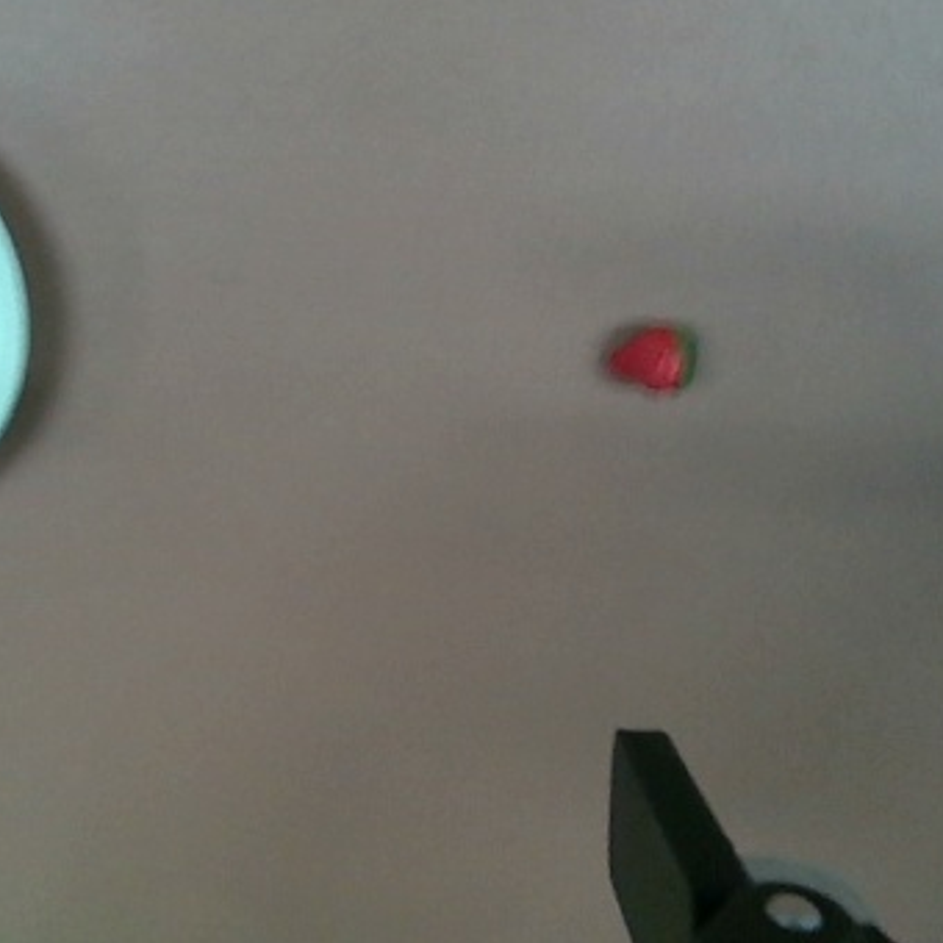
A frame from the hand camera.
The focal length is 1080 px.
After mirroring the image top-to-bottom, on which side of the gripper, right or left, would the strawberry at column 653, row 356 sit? right
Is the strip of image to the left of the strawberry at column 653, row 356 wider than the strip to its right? yes
